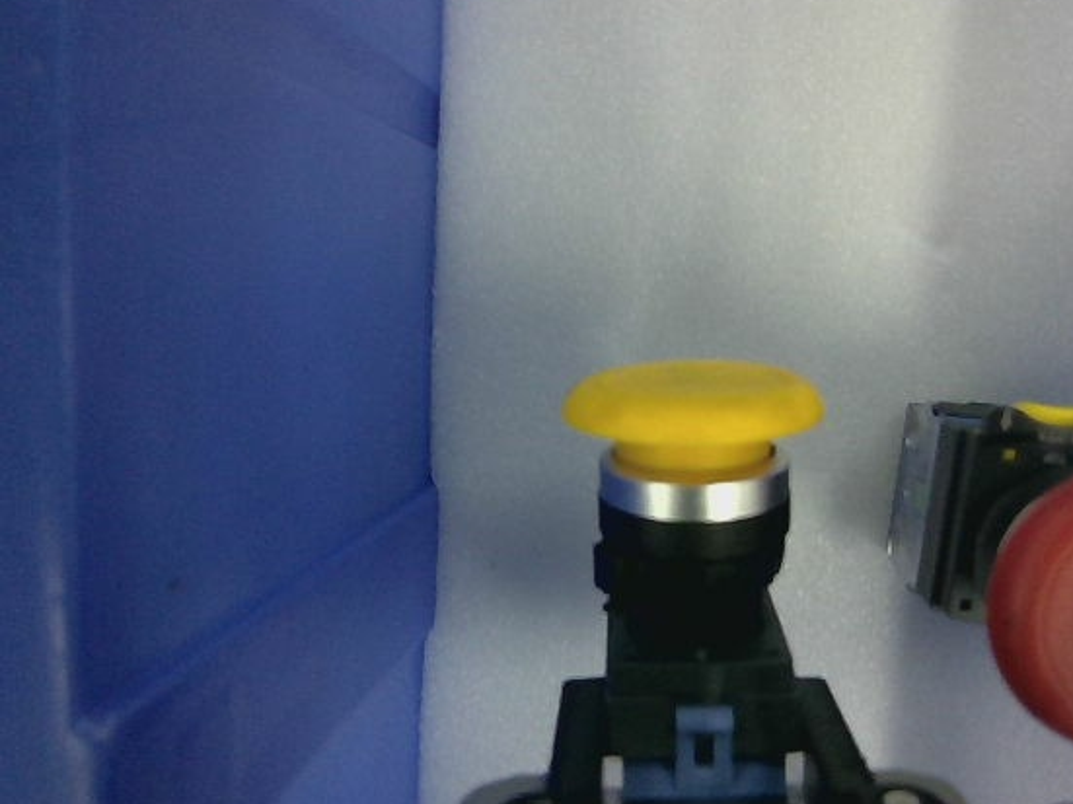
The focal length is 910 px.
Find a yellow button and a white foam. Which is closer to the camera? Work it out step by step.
Yellow button: at (676, 417), depth ≈ 13.3 cm
White foam: at (898, 172), depth ≈ 18.4 cm
Comparison: 13.3 < 18.4
Closer: yellow button
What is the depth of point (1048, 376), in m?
0.187
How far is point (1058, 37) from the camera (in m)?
0.178
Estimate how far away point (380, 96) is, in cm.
15.9
